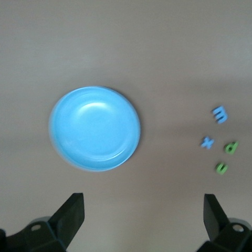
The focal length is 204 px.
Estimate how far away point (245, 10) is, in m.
0.436
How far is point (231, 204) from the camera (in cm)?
55.9
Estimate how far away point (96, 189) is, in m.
0.531
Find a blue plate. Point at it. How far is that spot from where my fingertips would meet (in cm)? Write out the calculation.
Where the fingertips would meet: at (143, 205), depth ~ 16.4 cm
Blue plate: at (95, 128), depth ~ 48.3 cm
Ahead = object depth - fingertip depth = 48.3 - 16.4 = 31.9 cm
Right of the fingertips ~ -13.5 cm
Down from the fingertips ~ -6.1 cm
Distance = sqrt(ahead**2 + right**2 + down**2) = sqrt(31.9**2 + (-13.5)**2 + (-6.1)**2) = 35.2 cm
